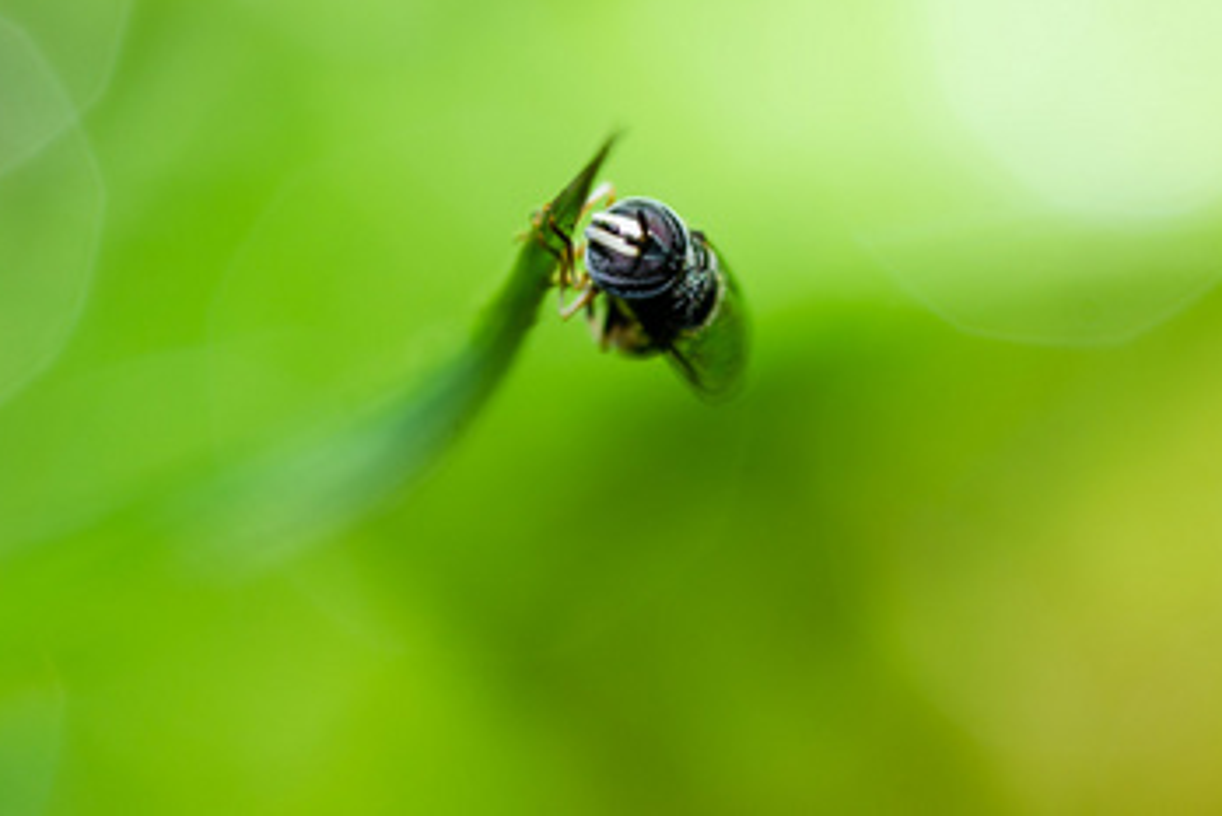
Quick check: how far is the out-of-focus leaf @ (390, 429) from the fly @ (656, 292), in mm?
13 millimetres
